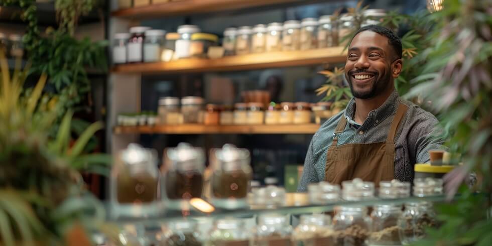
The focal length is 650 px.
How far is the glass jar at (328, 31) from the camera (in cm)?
394.1
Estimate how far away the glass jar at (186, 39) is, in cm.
458.2
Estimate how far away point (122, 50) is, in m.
4.914
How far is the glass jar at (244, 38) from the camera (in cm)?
438.3
